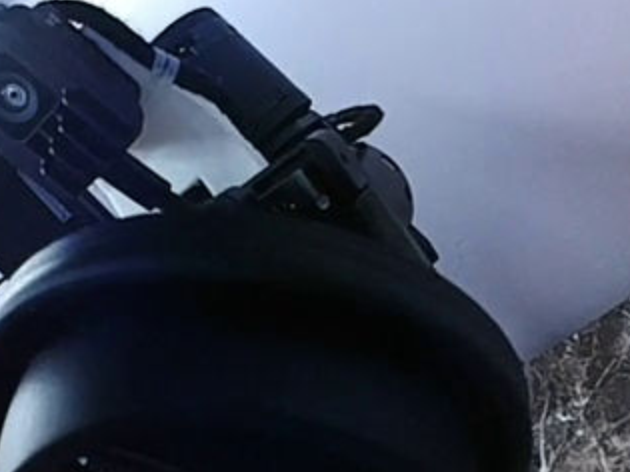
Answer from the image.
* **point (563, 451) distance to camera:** 65.3 cm
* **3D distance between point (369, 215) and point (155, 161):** 6.3 cm
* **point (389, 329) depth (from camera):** 8.5 cm
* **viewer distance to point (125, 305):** 8.5 cm
